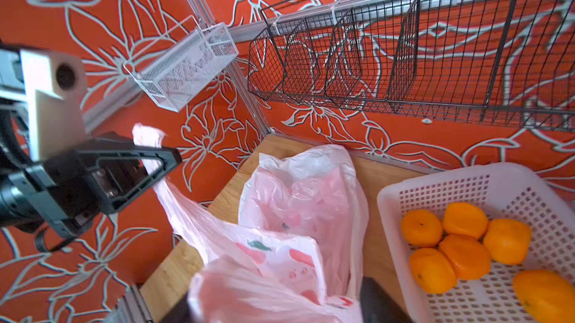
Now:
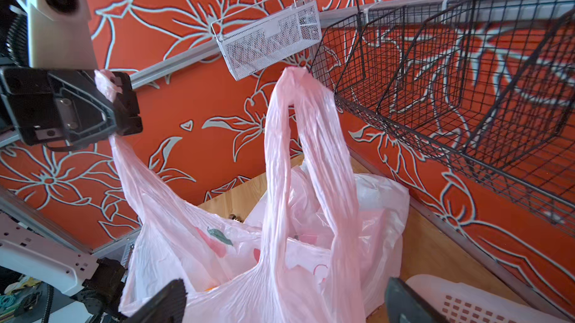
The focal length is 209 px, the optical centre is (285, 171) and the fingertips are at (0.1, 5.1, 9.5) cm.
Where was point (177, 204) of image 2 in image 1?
[217, 227]
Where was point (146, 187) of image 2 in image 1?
[190, 219]
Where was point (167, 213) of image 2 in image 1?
[211, 238]
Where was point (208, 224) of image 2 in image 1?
[247, 238]
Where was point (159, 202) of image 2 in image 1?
[201, 230]
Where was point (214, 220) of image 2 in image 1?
[251, 233]
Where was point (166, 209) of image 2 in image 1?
[208, 236]
